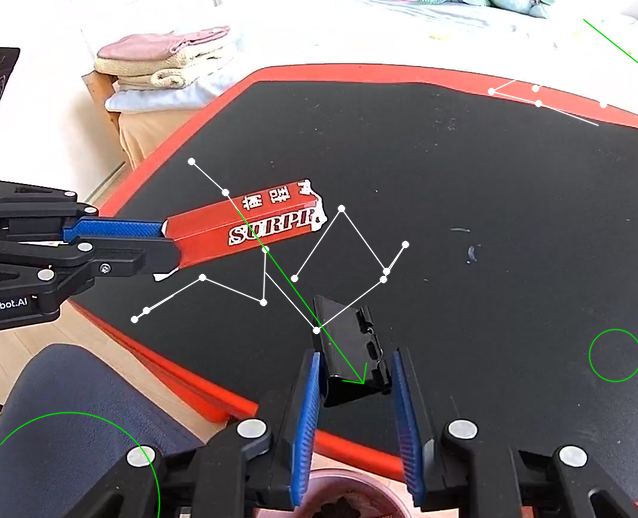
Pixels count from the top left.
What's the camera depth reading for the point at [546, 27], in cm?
81.7cm
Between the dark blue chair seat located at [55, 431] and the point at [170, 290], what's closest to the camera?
the dark blue chair seat located at [55, 431]
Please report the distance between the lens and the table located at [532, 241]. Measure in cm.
25.6cm
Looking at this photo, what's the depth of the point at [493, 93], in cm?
41.7cm
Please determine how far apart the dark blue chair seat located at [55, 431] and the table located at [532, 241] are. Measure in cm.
40.2cm
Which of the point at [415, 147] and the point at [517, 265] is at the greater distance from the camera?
the point at [415, 147]
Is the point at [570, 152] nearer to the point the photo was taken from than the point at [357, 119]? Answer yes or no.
yes
